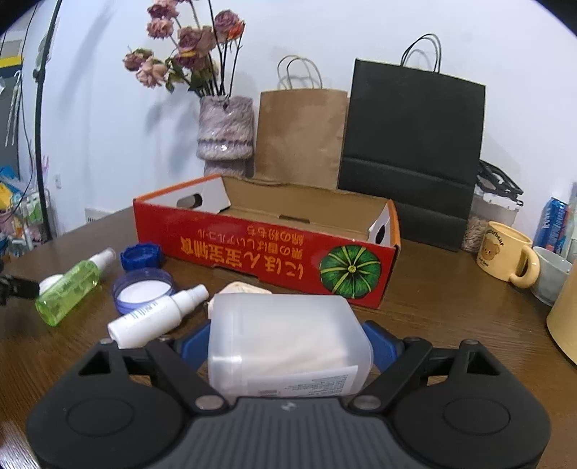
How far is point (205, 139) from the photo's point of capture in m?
0.524

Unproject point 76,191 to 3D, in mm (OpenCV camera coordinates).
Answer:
(-1088, -356, 1011)

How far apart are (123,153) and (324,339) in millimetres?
1038

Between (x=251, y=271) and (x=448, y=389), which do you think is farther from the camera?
(x=251, y=271)

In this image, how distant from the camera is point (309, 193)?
0.464 metres

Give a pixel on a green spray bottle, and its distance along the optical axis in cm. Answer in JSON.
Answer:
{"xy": [72, 284], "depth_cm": 20.4}

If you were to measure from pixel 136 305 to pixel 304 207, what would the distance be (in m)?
0.341

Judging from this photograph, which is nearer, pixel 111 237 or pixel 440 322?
pixel 440 322

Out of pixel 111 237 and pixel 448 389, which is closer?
pixel 448 389

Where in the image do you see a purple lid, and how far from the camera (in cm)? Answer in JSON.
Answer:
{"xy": [142, 288], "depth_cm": 25.3}

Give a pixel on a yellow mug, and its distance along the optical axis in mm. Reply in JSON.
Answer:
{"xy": [505, 252], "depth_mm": 331}

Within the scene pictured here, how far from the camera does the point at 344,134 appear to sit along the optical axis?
1.607ft

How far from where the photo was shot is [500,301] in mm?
288

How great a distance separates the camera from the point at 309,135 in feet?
1.662

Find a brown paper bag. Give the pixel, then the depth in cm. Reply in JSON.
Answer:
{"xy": [299, 133], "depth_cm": 51.4}

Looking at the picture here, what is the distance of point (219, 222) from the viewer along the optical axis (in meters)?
0.274

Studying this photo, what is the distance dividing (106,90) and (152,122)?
362mm

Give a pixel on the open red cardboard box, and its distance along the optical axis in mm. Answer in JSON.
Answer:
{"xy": [252, 248], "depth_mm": 277}

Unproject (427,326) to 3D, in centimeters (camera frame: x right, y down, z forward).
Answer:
(13.8, 6.6, 24.0)

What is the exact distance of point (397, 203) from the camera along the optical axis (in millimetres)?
452

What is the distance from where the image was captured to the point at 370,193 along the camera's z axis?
0.465 metres

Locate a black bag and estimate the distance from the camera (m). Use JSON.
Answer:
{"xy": [411, 152], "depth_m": 0.411}

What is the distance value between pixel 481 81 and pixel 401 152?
300 mm
